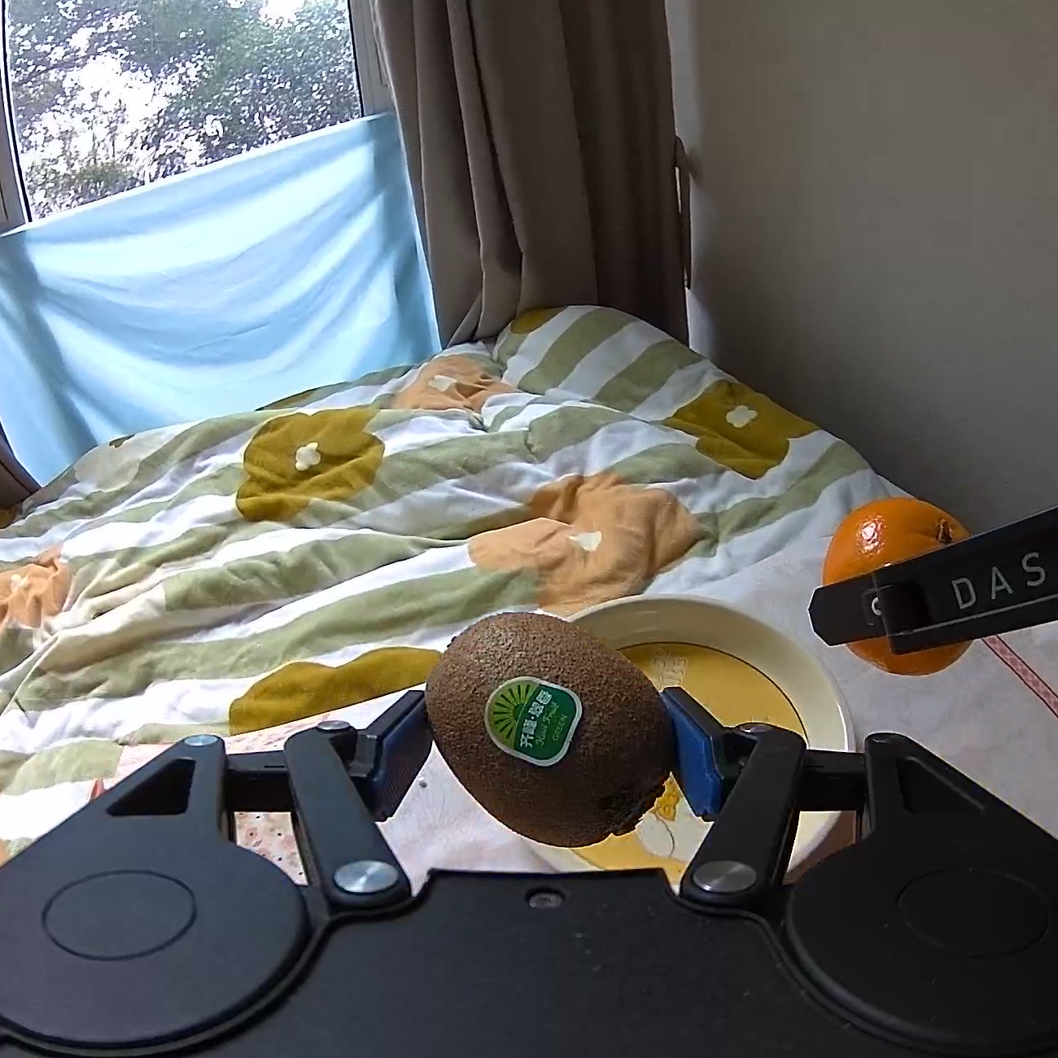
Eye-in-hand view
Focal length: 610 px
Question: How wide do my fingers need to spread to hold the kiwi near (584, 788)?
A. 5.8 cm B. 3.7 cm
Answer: A.

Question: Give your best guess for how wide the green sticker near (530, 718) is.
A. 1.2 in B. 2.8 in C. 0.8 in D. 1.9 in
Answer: C.

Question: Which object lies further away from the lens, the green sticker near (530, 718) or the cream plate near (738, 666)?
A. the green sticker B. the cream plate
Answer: B.

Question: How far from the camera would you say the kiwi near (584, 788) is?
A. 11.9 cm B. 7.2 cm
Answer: A.

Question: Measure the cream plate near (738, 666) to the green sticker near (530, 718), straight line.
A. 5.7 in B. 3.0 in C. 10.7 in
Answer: C.

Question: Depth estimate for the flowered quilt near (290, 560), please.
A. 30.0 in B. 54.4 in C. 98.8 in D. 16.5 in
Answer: A.

